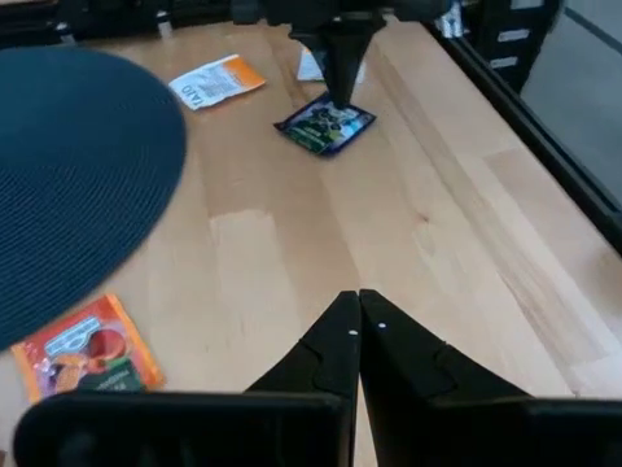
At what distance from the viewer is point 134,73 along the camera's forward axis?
0.430 m

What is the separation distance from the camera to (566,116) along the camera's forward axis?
62.23 inches

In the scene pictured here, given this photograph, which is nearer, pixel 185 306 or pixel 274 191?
pixel 185 306

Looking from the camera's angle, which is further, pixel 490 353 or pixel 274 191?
pixel 274 191

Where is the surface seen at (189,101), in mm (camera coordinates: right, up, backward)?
(-116, 126, -401)

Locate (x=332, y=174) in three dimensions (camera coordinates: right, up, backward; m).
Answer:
(0.017, 0.048, -0.343)

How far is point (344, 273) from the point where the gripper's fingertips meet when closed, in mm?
177

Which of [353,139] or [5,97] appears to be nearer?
[353,139]

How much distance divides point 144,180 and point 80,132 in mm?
93

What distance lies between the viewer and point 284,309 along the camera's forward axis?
10.61 inches

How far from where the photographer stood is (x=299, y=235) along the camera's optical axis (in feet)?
1.003

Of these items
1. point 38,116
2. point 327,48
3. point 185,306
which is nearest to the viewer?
point 185,306

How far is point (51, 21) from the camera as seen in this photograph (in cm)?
47.3

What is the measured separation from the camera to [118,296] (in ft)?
0.902

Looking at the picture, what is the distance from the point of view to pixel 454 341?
256 mm

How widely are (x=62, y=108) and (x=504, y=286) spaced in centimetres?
41.2

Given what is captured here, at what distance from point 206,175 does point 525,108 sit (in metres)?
0.298

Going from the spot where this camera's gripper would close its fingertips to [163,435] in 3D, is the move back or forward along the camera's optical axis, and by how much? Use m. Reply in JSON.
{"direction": "back", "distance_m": 0.075}

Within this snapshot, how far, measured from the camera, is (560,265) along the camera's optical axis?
29.0 cm

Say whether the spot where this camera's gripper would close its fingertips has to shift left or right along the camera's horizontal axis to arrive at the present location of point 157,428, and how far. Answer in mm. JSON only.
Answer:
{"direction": "left", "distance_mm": 22}

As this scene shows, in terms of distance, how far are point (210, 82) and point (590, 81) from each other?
6.087 ft

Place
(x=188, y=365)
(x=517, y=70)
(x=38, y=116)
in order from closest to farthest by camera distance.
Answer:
(x=188, y=365)
(x=38, y=116)
(x=517, y=70)

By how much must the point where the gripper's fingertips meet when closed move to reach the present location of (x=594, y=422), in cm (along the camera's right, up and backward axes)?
(1.4, 0.4, 7.5)

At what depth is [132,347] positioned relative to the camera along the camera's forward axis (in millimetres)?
251

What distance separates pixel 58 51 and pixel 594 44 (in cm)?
220.9

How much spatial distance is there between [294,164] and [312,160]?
0.016 m

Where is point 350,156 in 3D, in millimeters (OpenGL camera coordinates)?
(33, 65, -357)
